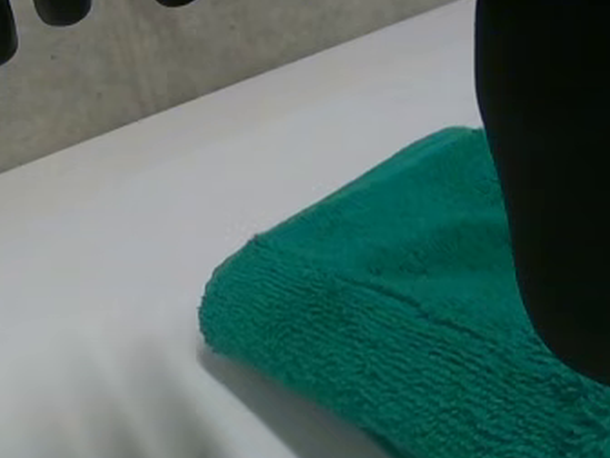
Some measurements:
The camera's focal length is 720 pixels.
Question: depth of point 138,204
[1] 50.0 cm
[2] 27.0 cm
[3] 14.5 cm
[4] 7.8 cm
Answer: 1

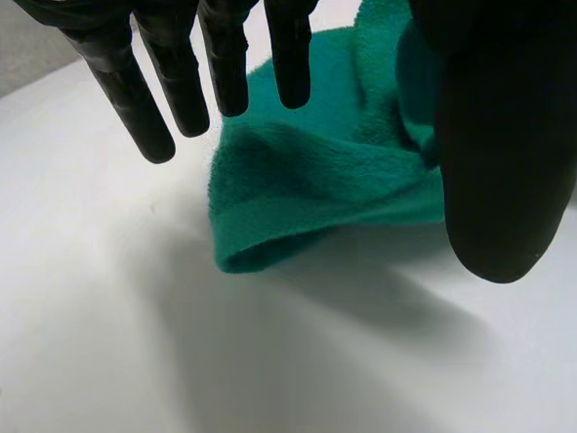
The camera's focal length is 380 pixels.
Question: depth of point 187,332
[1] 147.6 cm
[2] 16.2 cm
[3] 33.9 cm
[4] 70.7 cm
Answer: 2

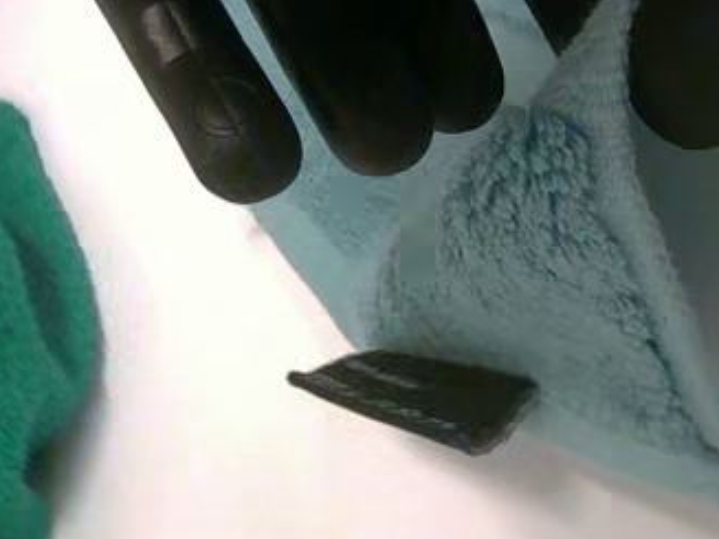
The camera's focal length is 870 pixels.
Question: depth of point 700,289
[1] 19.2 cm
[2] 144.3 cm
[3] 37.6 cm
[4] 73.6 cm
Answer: 1

